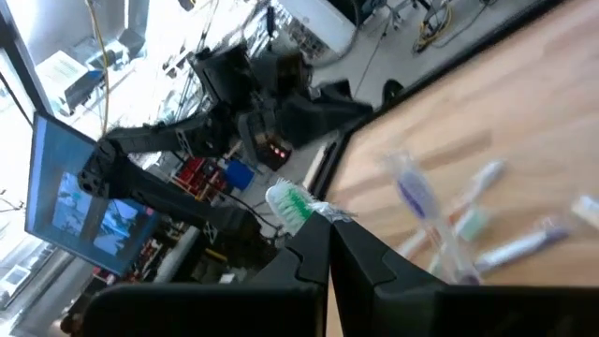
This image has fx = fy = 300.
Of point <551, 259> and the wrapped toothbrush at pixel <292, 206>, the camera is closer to the wrapped toothbrush at pixel <292, 206>.
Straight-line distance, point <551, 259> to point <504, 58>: 32.4 cm.
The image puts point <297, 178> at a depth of 421.4 cm.
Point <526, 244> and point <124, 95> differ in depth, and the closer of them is point <526, 244>.
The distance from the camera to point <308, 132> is 33.1 cm.
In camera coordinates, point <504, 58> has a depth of 43.5 cm.
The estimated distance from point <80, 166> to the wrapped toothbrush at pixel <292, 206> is 100.4 cm.
